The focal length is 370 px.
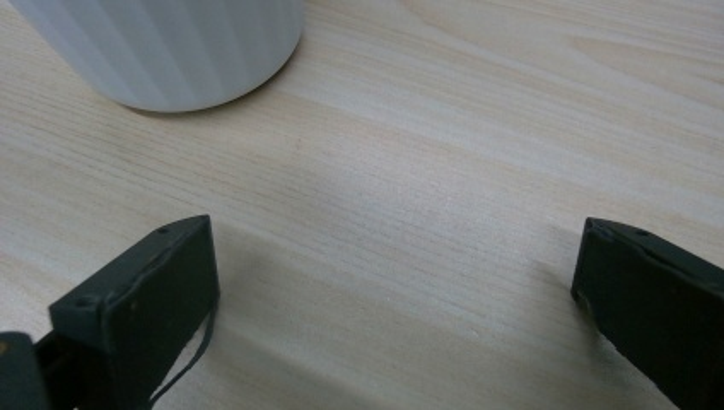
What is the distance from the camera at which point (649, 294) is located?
0.218ft

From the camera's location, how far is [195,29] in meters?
0.095

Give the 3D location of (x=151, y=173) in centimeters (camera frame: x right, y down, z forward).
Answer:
(-6.6, -1.0, 11.6)

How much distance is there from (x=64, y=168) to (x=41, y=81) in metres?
0.043

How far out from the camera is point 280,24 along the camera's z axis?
114 mm

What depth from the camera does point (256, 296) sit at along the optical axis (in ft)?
0.323

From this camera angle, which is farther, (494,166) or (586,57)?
(586,57)

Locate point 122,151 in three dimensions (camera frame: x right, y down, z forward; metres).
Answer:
(-0.077, -0.017, 0.119)

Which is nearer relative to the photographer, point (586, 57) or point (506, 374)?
point (506, 374)

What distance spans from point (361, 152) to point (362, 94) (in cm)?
2.5

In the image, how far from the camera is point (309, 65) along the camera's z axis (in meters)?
0.136

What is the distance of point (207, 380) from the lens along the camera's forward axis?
0.090m

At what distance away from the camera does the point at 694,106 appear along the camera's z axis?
128 mm

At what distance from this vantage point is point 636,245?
0.069 m

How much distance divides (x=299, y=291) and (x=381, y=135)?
5.6 centimetres

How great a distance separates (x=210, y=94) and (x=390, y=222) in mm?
68

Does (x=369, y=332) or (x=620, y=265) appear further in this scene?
(x=369, y=332)
